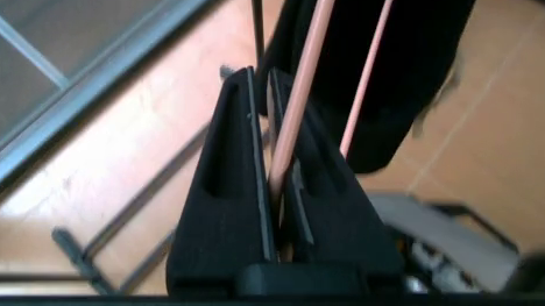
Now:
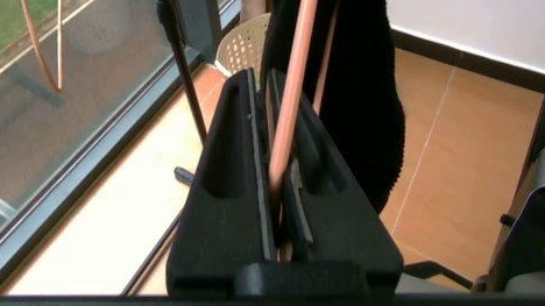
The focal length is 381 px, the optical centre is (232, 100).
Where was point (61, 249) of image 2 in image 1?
[106, 123]
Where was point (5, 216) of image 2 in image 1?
[58, 85]
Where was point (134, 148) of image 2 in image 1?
[182, 39]
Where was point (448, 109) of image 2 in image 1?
[524, 55]
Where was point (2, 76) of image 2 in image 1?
out of view
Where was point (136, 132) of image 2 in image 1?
[186, 23]
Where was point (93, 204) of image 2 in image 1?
[138, 87]
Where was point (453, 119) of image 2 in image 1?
[526, 66]
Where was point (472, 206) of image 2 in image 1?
[517, 159]
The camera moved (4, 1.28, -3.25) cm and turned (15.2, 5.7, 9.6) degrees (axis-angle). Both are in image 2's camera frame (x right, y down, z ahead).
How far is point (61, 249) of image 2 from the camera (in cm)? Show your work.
In image 1: (106, 123)
Lens distortion: small
Without the rotation = (106, 123) rotated by (-15.2, -5.7, -9.6) degrees = (68, 258)
Shift in y = 258 − 249 = 9 px, too small to triangulate
Estimated depth ≈ 122.3 cm
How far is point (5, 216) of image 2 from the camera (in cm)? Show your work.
In image 1: (58, 85)
Lens distortion: small
Without the rotation = (58, 85) rotated by (-15.2, -5.7, -9.6) degrees = (11, 225)
Shift in y = 225 − 216 = 9 px, too small to triangulate
Estimated depth ≈ 121.3 cm
